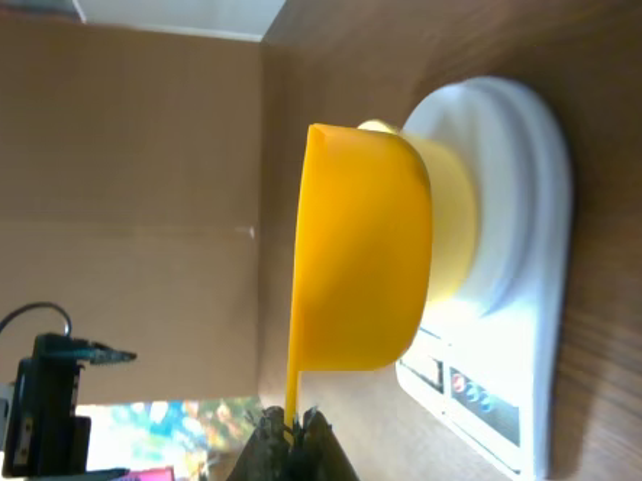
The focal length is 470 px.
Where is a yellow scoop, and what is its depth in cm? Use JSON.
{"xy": [364, 239], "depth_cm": 10.0}
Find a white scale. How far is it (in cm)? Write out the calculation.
Location: (476, 367)
Edge pixels: (478, 452), (490, 79)
Size in pixels = √((490 - 478)² + (452 - 79)²) = 373 px
Real size ≈ 21.7 cm
Distance = focal length · real size / size in pixels = 470 · 21.7 / 373 = 27.3 cm
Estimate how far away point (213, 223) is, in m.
1.053
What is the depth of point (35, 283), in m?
0.995
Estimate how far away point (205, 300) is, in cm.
108.0
